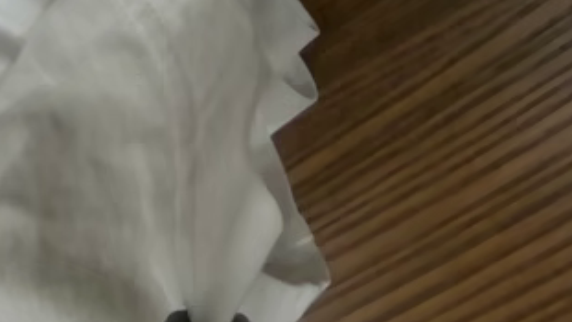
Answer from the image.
Q: Estimate how far from the lens the spot at (x=401, y=280) is. Give it in mm. Answer in a sentence.
A: That's 191 millimeters.
Q: how far away is the spot at (x=94, y=124) from the camera in this shot
Give it in mm. Tell me briefly.
A: Approximately 166 millimeters.
Q: Give me the range from the camera to the spot at (x=129, y=210). Give it in mm. Answer in a sentence.
A: Its depth is about 173 millimeters.
Q: Length of the straight line joining the spot at (x=94, y=124) and the spot at (x=146, y=164) (mm)? Tell me briefly.
A: 19 millimeters or so.
Q: the depth at the spot at (x=322, y=183) (mm)? Answer in a sentence.
A: That's 178 millimeters.
Q: Where along the depth axis is the spot at (x=146, y=164), counting from the camera (mm)? Tell me briefly.
A: About 168 millimeters from the camera.
Q: From the camera, how far is the spot at (x=370, y=287) (mm)? Tell me briefly.
A: Looks like 192 millimeters.
Q: If you measured straight from the spot at (x=370, y=287) to the spot at (x=515, y=241) with a ruler, what would you get (mm)? Tell me briefly.
A: roughly 44 millimeters
